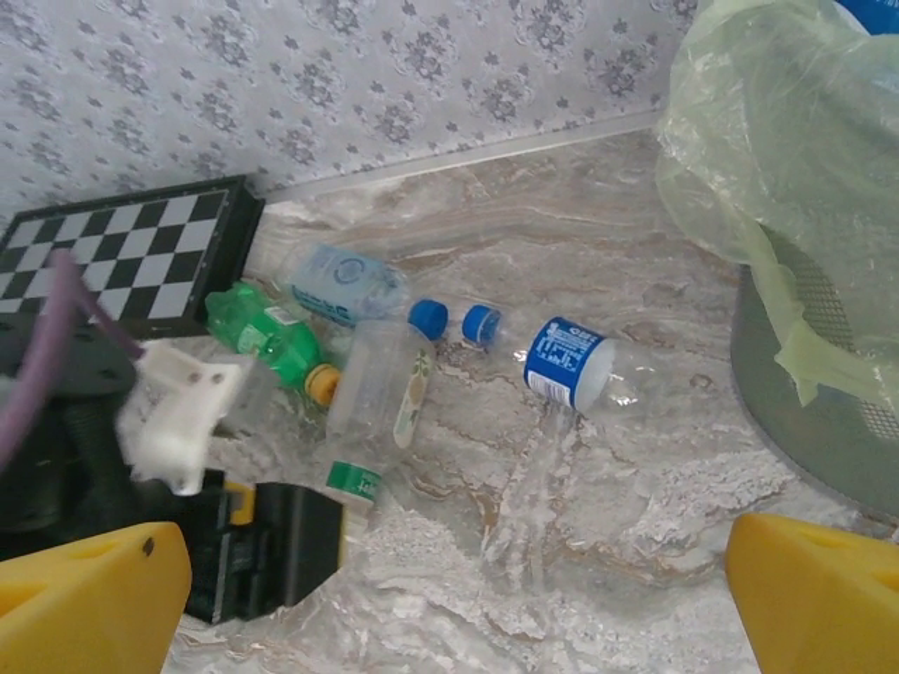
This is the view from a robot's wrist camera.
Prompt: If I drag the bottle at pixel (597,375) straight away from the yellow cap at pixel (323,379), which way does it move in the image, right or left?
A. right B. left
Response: A

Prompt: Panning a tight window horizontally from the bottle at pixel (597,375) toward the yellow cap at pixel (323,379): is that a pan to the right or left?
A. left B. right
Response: A

